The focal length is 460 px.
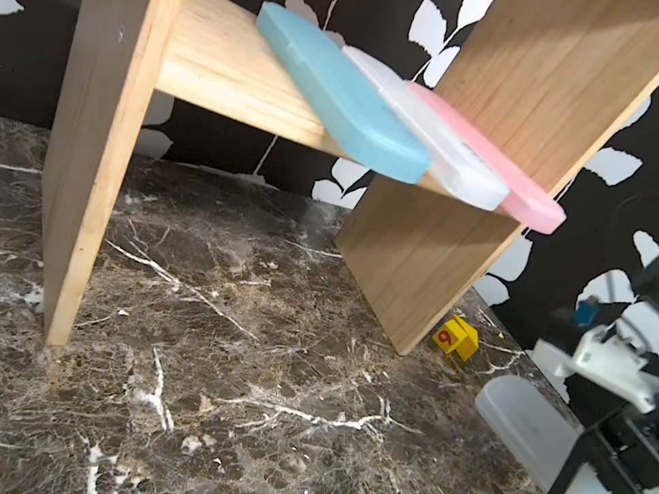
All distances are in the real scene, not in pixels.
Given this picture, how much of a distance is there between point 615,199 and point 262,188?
0.582 meters

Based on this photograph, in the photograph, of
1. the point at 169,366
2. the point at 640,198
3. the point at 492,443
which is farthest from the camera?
the point at 640,198

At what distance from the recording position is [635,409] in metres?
0.347

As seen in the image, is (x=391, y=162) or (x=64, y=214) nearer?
(x=391, y=162)

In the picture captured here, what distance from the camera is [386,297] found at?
0.591m

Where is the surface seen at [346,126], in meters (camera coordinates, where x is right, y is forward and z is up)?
(0.008, 0.278, 0.066)

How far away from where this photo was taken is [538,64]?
48.3cm

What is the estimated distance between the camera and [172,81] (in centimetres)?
23.3

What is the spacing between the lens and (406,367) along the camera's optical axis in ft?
1.808

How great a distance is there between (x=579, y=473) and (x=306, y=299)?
0.301 meters

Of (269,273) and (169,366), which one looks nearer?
(169,366)

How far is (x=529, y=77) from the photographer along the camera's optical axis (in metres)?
0.489

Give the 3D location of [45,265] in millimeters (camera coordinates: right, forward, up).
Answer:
(-227, 347, -14)

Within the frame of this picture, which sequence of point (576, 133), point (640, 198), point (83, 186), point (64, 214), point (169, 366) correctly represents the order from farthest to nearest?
1. point (640, 198)
2. point (576, 133)
3. point (169, 366)
4. point (64, 214)
5. point (83, 186)

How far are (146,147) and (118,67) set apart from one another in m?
0.389

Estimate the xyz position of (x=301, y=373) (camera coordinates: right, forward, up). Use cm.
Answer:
(-2.9, 44.3, -11.7)

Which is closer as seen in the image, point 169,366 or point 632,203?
point 169,366

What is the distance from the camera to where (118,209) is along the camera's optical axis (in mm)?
465

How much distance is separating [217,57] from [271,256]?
31.0cm

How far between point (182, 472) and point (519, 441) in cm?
29.8

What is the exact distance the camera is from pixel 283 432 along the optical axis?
378 mm

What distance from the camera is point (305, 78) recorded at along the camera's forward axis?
1.054 feet

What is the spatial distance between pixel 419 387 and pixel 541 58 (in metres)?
0.348
